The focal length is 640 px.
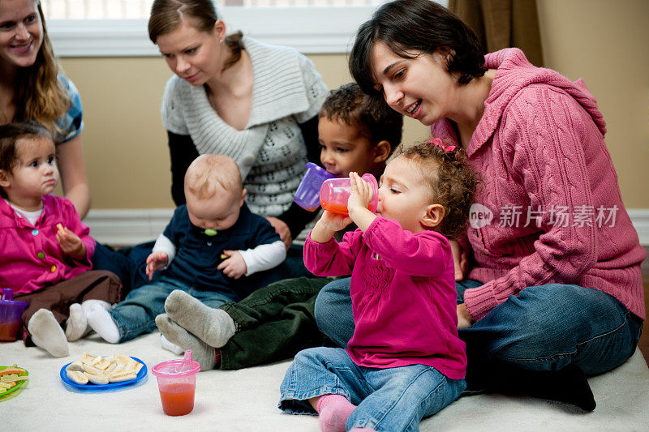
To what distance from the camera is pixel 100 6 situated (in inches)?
110

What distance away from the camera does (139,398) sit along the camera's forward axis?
1.34 metres

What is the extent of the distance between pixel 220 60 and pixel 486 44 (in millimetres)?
1061

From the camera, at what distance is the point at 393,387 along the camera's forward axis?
1.15m

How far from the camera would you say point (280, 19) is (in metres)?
2.74

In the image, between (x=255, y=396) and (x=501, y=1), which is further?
(x=501, y=1)

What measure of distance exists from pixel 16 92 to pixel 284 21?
45.3 inches

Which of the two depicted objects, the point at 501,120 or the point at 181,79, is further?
the point at 181,79

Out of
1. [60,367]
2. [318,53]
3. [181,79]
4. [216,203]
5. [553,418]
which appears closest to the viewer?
[553,418]

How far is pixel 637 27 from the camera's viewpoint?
254cm

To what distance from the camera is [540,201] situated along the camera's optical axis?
131 centimetres

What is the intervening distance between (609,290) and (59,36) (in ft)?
7.85

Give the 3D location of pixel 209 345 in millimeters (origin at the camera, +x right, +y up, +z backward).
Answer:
(-263, -297, -1470)

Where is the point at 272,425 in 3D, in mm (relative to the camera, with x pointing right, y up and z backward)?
(-98, -395, -1208)

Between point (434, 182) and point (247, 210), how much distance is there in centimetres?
80

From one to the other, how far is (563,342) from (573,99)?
0.51m

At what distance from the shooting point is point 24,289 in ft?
5.89

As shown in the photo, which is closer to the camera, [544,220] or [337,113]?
[544,220]

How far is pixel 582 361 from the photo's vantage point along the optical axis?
4.36 ft

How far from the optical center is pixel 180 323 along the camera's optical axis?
55.1 inches

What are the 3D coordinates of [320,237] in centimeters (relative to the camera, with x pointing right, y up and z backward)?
(-1, -4, -126)

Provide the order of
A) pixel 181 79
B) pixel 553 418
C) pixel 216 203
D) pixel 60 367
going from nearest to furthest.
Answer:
pixel 553 418
pixel 60 367
pixel 216 203
pixel 181 79

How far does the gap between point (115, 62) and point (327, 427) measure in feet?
6.93
